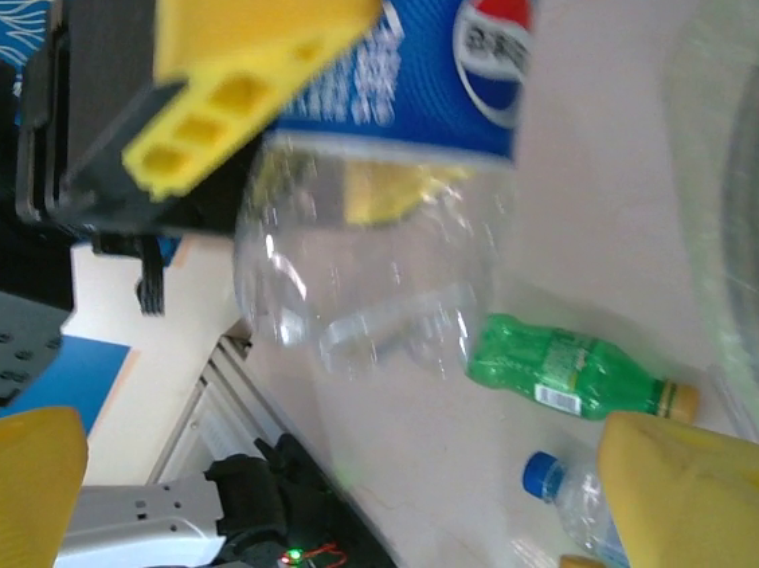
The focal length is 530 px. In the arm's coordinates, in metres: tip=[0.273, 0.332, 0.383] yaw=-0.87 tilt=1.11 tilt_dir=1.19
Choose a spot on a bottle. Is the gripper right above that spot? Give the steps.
Bottle: at (431, 58)
Going straight down, the gripper lands at: (735, 481)
Gap right in the picture: about 0.032 m (measured parallel to the ground, though from here the point appears left of the landing spot)
Gap up in the picture: about 0.058 m
Picture right, in the arm's axes = (cos(yaw), sin(yaw)) = (cos(-0.87), sin(-0.87)) = (0.645, -0.764)
Picture up, in the arm's axes = (-sin(yaw), cos(yaw)) = (0.764, 0.645)
Move = gap right * picture right + gap up * picture up = 0.032 * (0.645, -0.764) + 0.058 * (0.764, 0.645) = (0.065, 0.013) m
New position = tip + move = (0.273, 0.332) + (0.065, 0.013) = (0.338, 0.345) m
Length of the move = sqrt(0.065^2 + 0.013^2) = 0.066 m
Lined up (within 0.02 m)? 0.066 >= 0.02, so no
